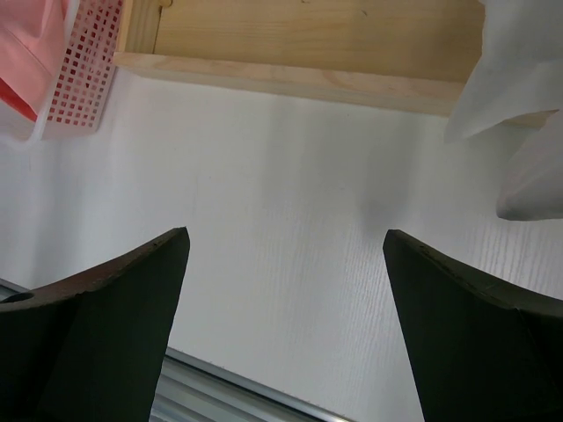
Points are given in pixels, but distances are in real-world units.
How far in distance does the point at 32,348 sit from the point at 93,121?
0.505 meters

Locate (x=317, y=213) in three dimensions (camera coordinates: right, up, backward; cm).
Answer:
(3.7, -3.2, -38.0)

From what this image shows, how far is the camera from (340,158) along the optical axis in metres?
0.374

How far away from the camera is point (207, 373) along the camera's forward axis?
42.1cm

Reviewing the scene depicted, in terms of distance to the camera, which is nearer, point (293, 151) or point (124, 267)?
point (124, 267)

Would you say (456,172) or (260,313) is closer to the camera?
(456,172)

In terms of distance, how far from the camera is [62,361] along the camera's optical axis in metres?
0.068

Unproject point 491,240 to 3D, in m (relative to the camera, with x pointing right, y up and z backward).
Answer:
(0.195, -0.055, -0.316)

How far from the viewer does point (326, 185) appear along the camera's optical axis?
0.377 metres

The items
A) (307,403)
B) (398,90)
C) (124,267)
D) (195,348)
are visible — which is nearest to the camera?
(124,267)

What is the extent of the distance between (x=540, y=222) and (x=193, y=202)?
37.5 centimetres

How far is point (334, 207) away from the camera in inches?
14.67

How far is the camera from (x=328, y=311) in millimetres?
367

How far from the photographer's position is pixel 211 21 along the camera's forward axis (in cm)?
44.5

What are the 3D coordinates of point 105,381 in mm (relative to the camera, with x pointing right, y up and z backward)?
(-45, -51, -83)

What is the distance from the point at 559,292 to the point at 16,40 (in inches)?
23.84

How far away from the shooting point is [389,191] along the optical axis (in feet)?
1.154

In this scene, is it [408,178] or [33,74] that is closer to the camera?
[408,178]

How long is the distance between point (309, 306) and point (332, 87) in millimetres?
232

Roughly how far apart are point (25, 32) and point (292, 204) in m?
0.351

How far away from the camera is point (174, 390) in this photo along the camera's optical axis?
1.435 feet

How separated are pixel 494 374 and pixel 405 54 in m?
0.340

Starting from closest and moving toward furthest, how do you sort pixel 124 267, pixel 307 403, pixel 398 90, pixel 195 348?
pixel 124 267
pixel 398 90
pixel 307 403
pixel 195 348
